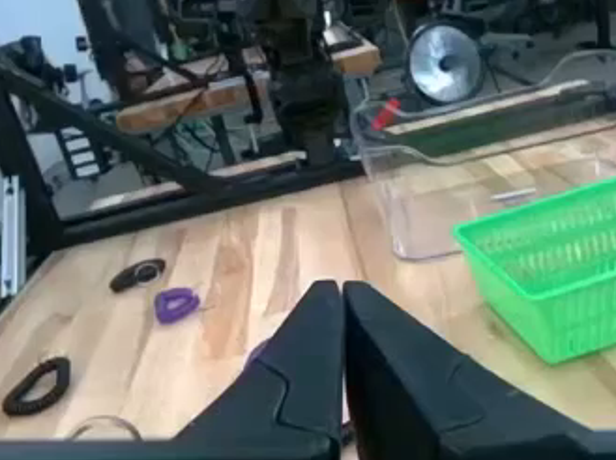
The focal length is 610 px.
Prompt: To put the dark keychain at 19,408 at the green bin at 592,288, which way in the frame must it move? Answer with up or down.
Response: up

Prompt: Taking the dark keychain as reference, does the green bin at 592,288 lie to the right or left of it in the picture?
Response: right

